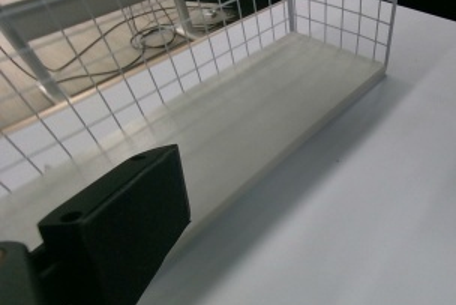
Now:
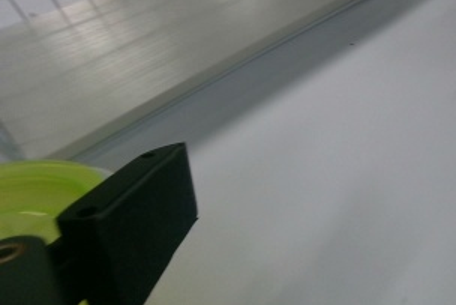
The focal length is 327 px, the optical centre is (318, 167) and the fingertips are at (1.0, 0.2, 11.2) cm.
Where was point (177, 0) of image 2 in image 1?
[198, 122]
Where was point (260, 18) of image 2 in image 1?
[268, 137]
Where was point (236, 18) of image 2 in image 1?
[250, 137]
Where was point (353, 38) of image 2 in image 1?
[337, 155]
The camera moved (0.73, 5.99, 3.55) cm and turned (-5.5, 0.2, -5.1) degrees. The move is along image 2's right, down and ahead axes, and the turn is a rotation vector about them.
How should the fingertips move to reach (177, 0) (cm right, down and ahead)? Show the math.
Match in image 1: (198, 122)
Lens distortion: small
With the camera's turn undone = (198, 122) rotated by (5.5, -0.2, 5.1) degrees = (200, 79)
Disparity in y = 79 - 0 = 79 px
Pixels from centre = 79 - 167 = -88 px
Depth = (focal length · move down - pixels from centre · move ahead) / disparity = (327 · 5.99 - (-88) · 3.55) / 79 = (1958.73 - (-312.4)) / 79 = 2271.13 / 79 = 28.7 cm
Right of the camera = (x - centre x) · depth / focal length = (177 - 318) · 28.7 / 327 = -12.4 cm
Down from the camera = (y - centre y) · depth / focal length = (0 - 167) · 28.7 / 327 = -14.7 cm
From the fingertips = (right, down, depth) - fingertips = (-12.4, -14.7, 28.7) - (1.0, 0.2, 11.2) = (-13.4, -14.9, 17.5) cm
Between the fingers? no
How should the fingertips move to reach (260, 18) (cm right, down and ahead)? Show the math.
Match in image 1: (268, 137)
Lens distortion: small
With the camera's turn undone = (268, 137) rotated by (5.5, -0.2, 5.1) degrees = (270, 101)
Disparity in y = 101 - 18 = 83 px
Pixels from centre = 101 - 167 = -66 px
Depth = (focal length · move down - pixels from centre · move ahead) / disparity = (327 · 5.99 - (-66) · 3.55) / 83 = (1958.73 - (-234.3)) / 83 = 2193.03 / 83 = 26.4 cm
Right of the camera = (x - centre x) · depth / focal length = (260 - 318) · 26.4 / 327 = -4.7 cm
Down from the camera = (y - centre y) · depth / focal length = (18 - 167) · 26.4 / 327 = -12.0 cm
From the fingertips = (right, down, depth) - fingertips = (-4.7, -12.0, 26.4) - (1.0, 0.2, 11.2) = (-5.7, -12.2, 15.2) cm
Between the fingers? no
